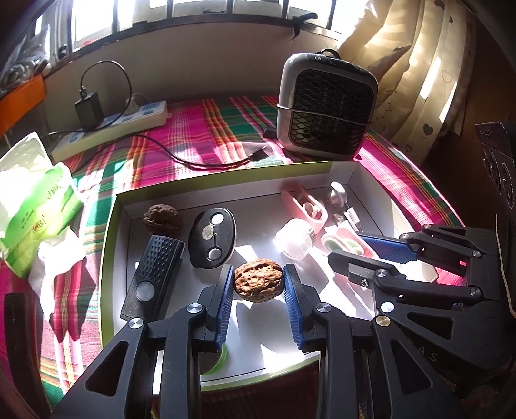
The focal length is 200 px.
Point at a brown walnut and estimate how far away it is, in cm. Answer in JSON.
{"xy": [258, 284], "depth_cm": 10.4}
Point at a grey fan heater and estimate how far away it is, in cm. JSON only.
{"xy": [326, 106], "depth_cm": 18.8}
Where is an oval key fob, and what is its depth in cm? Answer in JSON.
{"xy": [213, 237], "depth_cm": 13.7}
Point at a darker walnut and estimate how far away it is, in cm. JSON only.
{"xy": [163, 219], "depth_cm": 13.5}
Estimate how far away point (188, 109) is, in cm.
33.6
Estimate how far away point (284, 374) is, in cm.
7.3
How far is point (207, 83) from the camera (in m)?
0.40
